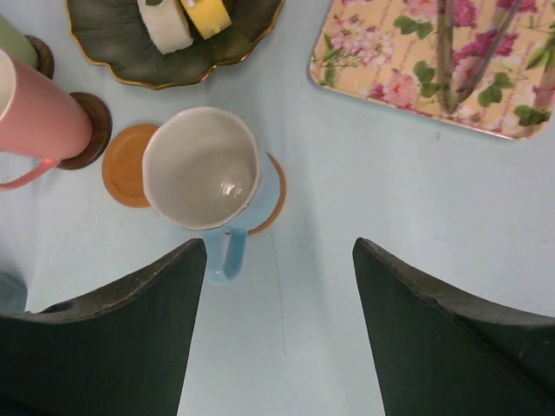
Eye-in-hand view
Answer this for the image: point <404, 320> closer to the camera than the blue mug at <200, 169>? Reply YES or NO.
YES
Find the depth of point <219, 362>. I need it in centimeters.
31
Between point <325, 68> and point <427, 400>, which is at greater depth?
point <325, 68>
